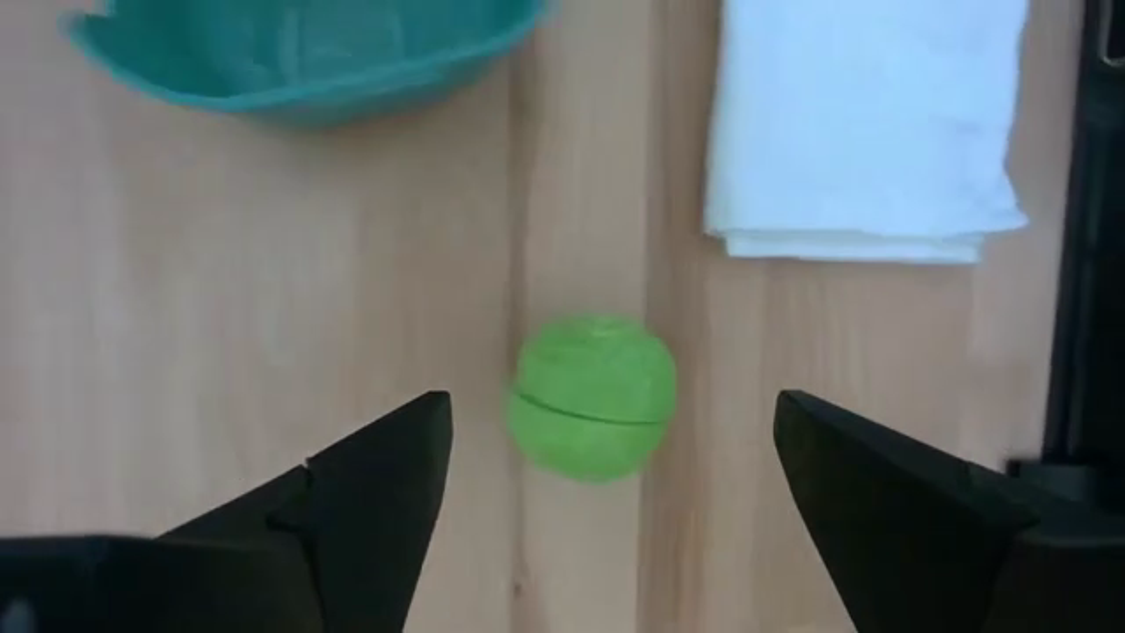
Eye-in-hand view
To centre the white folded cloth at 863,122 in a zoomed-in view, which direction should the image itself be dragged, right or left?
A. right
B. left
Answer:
B. left
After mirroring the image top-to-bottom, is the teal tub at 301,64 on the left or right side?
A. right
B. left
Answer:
B. left
